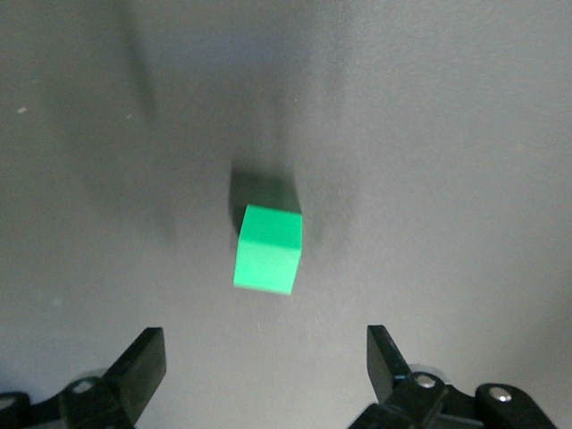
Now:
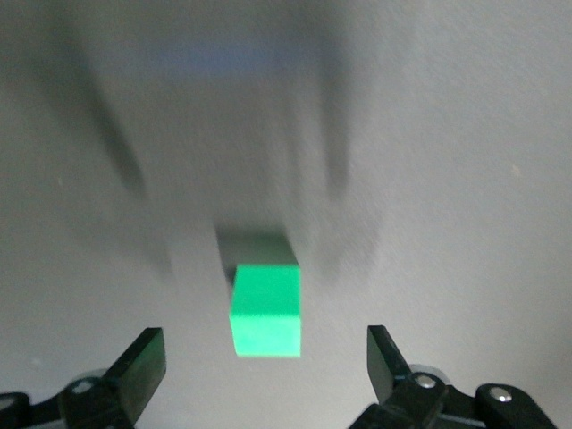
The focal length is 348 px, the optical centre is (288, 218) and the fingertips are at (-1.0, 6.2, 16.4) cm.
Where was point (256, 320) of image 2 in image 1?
[259, 248]
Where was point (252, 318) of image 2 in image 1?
[256, 246]
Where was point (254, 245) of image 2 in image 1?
[262, 189]
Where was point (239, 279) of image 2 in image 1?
[247, 216]
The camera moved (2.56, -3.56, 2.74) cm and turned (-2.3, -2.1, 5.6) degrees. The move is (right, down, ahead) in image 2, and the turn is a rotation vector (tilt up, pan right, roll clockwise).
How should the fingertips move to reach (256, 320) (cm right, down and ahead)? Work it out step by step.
Match in image 1: (259, 248)
Lens distortion: small
Without the rotation = (259, 248) rotated by (2.3, 2.1, -5.6) degrees = (274, 236)
Parallax in y = 236 - 320 = -84 px
Pixels from centre = 236 - 218 = 18 px
Depth = (focal length × move down - pixels from centre × move ahead) / parallax = (348 × (-3.56) - 18 × 2.74) / (-84) = (-1238.88 - 49.32) / (-84) = -1288.2 / (-84) = 15.3 cm
Right of the camera = (x - centre x) × depth / focal length = (256 - 288) × 15.3 / 348 = -1.4 cm
Down from the camera = (y - centre y) × depth / focal length = (320 - 218) × 15.3 / 348 = 4.5 cm
Offset = (right, down, depth) - fingertips = (-1.4, 4.5, 15.3) - (-1.0, 6.2, 16.4) = (-0.4, -1.7, -1.1) cm
Is that point where the fingertips would close? maybe
